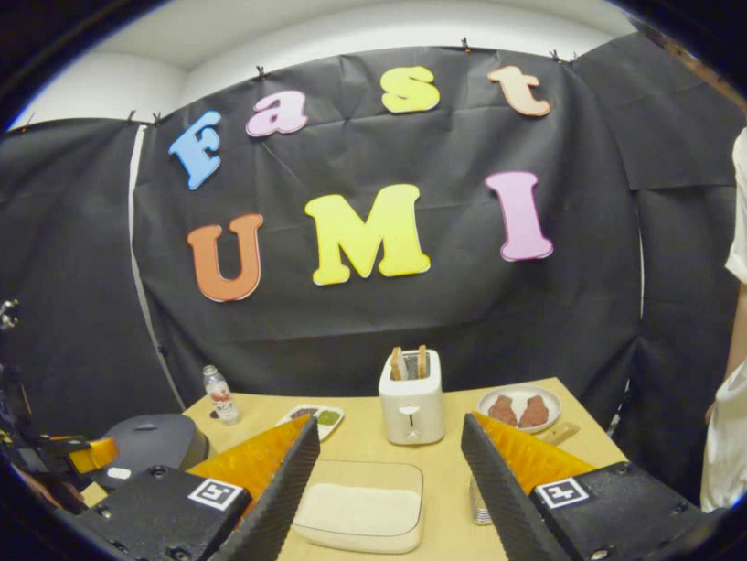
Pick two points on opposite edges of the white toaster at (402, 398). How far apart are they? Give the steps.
Physical size ≈ 12.1 cm
Edge pixels: (380, 400), (442, 395)
Size in pixels = √((442 - 380)² + (400 - 395)²) = 62 px
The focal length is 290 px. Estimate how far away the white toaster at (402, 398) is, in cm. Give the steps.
Depth = focal length × physical size / size in pixels = 290 × 12.1 / 62 = 56.6 cm
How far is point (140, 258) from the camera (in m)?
0.771
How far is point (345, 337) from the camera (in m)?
0.888
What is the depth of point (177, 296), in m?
0.849
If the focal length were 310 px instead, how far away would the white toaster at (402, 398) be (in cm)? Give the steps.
Depth = focal length × physical size / size in pixels = 310 × 12.1 / 62 = 60.5 cm
